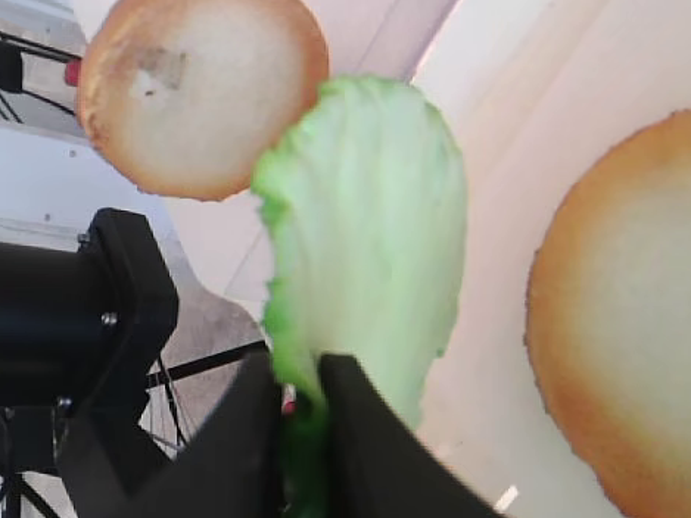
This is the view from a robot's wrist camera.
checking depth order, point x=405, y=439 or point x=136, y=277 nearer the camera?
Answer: Point x=405, y=439
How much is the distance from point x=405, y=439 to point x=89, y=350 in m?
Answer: 0.365 metres
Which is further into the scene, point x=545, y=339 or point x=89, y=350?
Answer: Point x=89, y=350
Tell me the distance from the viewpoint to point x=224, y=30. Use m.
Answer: 0.262 metres
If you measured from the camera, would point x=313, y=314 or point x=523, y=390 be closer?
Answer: Point x=313, y=314
